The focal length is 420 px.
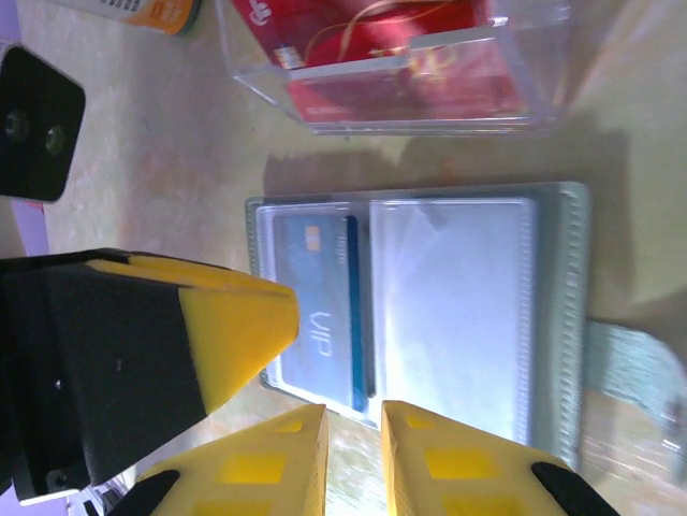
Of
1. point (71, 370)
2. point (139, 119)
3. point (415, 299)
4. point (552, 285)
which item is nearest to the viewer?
point (71, 370)

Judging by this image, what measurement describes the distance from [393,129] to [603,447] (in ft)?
0.423

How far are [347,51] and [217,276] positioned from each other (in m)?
0.088

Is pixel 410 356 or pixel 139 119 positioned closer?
pixel 410 356

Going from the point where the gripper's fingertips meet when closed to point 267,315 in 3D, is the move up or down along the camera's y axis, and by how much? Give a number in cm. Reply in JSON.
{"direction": "up", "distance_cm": 1.9}

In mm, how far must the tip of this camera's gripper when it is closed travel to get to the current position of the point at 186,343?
49

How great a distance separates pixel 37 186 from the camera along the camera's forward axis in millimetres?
136

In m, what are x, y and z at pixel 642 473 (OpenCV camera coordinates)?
(0.087, 0.063, 0.121)

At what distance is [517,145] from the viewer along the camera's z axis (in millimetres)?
132

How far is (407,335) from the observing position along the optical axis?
160 millimetres

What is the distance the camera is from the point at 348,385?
184 millimetres

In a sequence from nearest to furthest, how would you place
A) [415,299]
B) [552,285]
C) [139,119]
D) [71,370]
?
1. [71,370]
2. [552,285]
3. [415,299]
4. [139,119]

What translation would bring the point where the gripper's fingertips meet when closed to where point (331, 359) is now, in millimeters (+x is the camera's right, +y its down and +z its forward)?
(-9, 9, 96)

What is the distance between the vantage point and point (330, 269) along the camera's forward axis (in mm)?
182

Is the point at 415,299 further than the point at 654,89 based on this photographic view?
Yes

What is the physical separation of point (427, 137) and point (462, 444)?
112 millimetres

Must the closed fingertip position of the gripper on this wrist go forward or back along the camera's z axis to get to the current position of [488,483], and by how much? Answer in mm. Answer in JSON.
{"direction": "back", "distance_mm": 34}

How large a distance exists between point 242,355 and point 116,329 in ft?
0.109

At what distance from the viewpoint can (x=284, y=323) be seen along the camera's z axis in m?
0.133

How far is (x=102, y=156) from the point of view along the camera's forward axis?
36.2 centimetres

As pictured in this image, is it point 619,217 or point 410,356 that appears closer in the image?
point 619,217

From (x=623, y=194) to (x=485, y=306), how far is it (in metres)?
0.051

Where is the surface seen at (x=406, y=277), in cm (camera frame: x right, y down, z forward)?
(2.2, 0.7, 15.7)

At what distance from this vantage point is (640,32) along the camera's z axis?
0.108 m

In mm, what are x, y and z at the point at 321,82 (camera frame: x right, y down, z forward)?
(-9, -61, 145)

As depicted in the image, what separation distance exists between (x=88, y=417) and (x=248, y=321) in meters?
0.046

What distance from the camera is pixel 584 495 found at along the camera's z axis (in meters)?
0.056
